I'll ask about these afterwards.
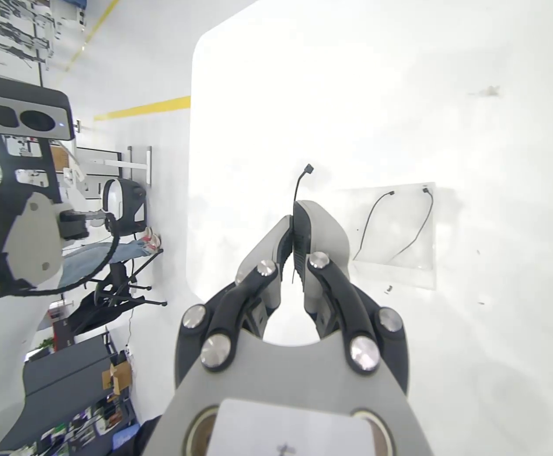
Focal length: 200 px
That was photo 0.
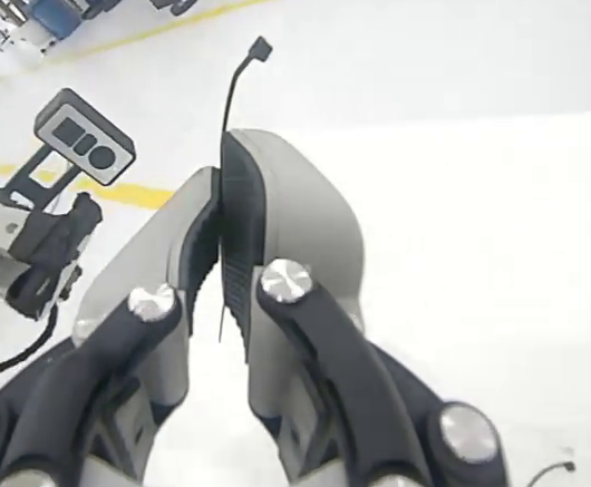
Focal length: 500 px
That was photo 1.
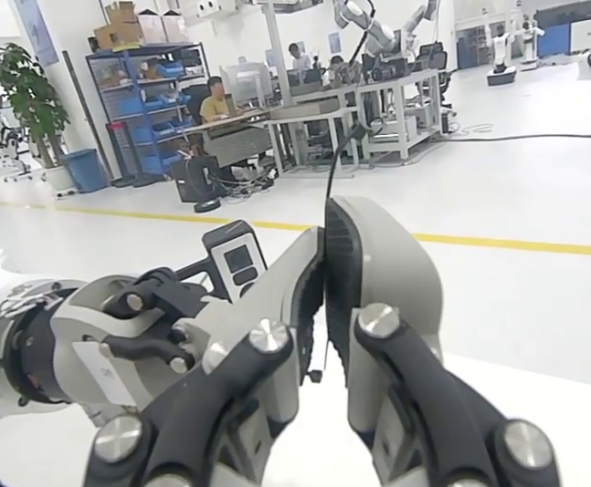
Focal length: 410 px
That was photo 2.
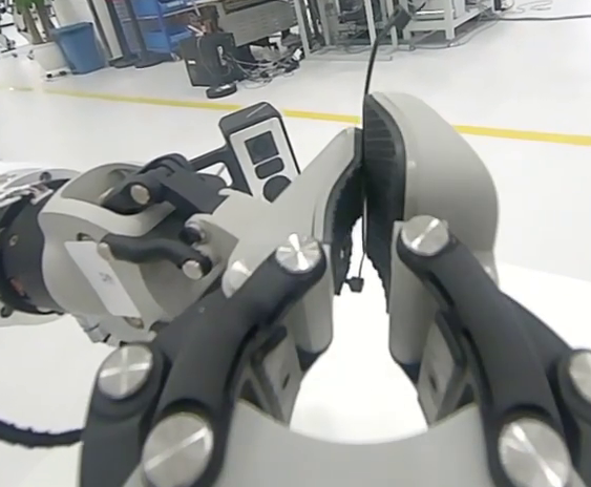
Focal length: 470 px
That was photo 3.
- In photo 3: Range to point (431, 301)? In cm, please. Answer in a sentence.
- It's about 8.2 centimeters away.
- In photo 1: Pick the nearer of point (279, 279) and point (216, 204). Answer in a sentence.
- It looks like point (279, 279) is nearer.
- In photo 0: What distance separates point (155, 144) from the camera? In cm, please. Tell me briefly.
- Estimated at 217.2 centimeters.
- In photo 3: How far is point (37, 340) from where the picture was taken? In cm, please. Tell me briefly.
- 171.3 centimeters.
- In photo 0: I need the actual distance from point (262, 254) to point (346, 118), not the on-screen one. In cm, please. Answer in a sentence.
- I get 21.8 centimeters.
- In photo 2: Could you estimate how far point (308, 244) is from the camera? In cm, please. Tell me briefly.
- Maybe 11.3 centimeters.
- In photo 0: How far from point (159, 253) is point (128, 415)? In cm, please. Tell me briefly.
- About 277.4 centimeters.
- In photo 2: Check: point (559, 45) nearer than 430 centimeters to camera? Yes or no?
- no
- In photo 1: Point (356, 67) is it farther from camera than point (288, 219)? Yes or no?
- yes
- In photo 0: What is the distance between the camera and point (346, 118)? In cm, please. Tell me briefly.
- Looks like 22.5 centimeters.
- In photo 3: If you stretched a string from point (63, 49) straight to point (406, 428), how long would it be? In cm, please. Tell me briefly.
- 557.0 centimeters
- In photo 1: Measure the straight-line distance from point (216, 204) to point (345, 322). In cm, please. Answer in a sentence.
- It's about 4.2 centimeters.
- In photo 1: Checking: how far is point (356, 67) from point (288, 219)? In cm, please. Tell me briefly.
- Looks like 190.2 centimeters.
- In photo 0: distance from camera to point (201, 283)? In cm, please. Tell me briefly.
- Looks like 49.6 centimeters.
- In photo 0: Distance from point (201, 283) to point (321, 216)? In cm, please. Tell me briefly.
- Somewhere around 47.0 centimeters.
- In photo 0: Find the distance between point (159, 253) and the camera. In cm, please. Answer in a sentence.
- The depth is 239.6 centimeters.
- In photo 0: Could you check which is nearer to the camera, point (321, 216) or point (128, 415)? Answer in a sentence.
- It's point (321, 216).
